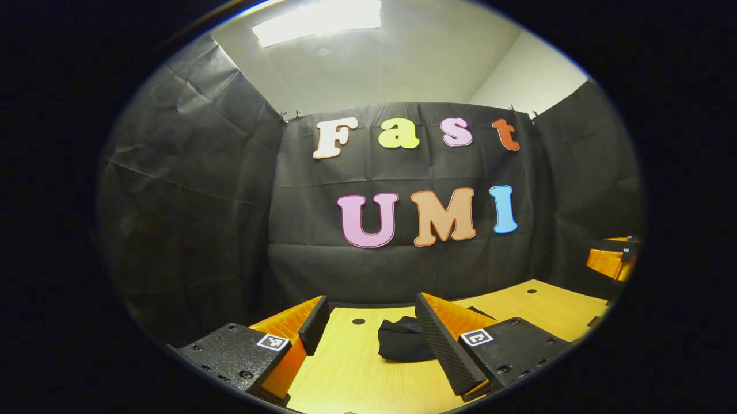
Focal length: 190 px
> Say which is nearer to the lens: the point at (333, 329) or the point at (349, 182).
The point at (333, 329).
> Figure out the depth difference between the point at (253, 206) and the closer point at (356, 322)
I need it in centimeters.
Around 21.5 cm.
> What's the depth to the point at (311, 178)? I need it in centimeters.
Around 96.8 cm.
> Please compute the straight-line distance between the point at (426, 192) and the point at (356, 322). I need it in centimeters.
Around 71.9 cm.
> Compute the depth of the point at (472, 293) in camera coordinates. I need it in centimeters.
Around 72.1 cm.
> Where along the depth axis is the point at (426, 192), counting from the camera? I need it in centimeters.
Around 84.4 cm.
